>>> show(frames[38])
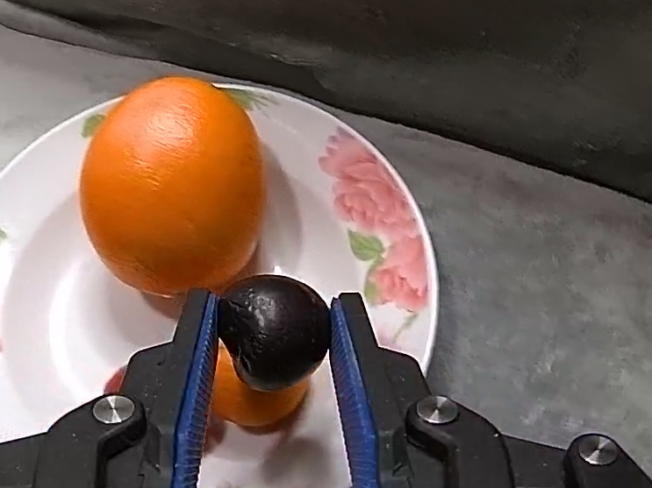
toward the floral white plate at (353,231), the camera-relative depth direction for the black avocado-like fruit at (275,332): farther
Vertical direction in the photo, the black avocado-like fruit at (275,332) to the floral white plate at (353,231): up.
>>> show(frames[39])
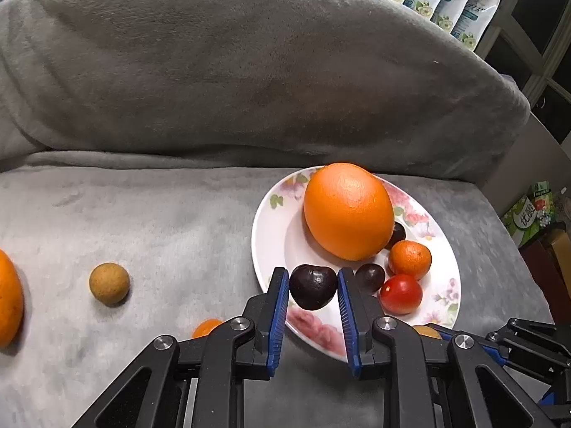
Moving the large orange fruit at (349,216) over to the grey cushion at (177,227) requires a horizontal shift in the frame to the left.
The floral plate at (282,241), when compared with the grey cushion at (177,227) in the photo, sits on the right.
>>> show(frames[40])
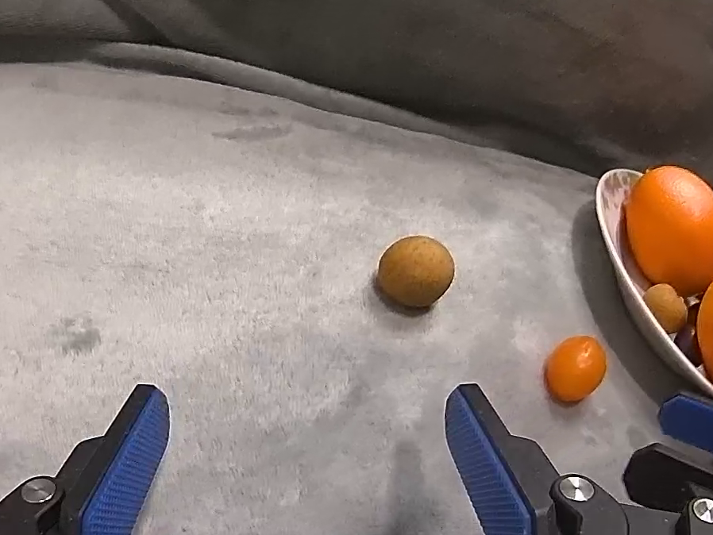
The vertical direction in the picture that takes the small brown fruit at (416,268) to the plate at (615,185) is up.
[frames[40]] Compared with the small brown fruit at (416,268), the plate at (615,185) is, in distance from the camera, farther.
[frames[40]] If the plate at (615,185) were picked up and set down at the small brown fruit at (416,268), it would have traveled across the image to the left.
